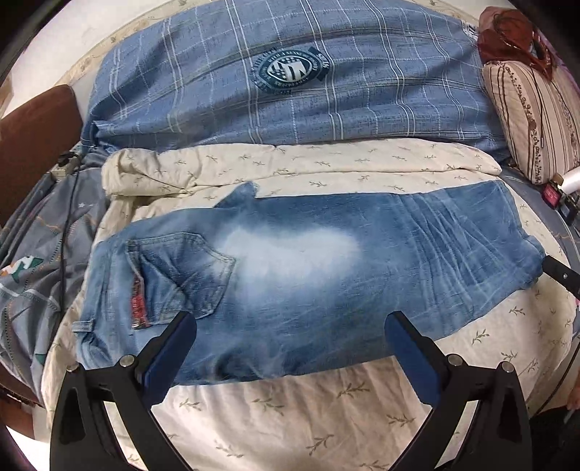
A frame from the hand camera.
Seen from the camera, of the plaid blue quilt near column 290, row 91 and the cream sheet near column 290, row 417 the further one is the plaid blue quilt.
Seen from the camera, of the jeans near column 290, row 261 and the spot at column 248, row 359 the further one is the jeans near column 290, row 261.
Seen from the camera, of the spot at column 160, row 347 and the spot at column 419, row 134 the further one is the spot at column 419, row 134.
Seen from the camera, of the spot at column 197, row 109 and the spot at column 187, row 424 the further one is the spot at column 197, row 109.
